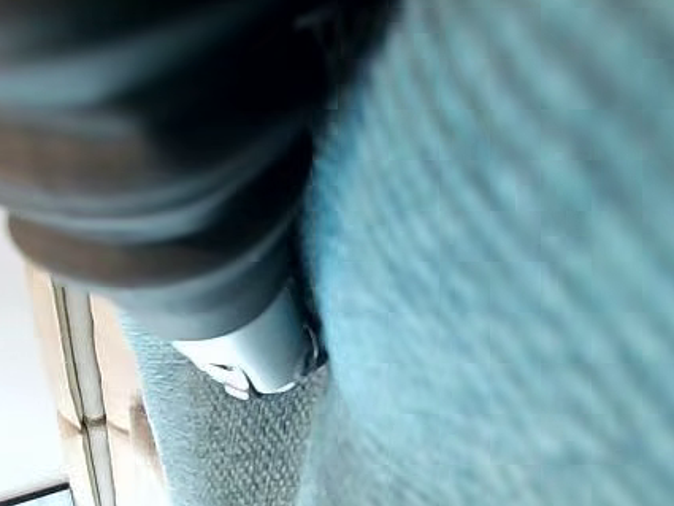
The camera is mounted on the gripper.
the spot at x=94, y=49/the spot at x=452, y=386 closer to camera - The spot at x=94, y=49
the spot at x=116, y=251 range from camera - 6.9 centimetres
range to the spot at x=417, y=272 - 7.1 centimetres
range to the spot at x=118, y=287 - 7.0 centimetres
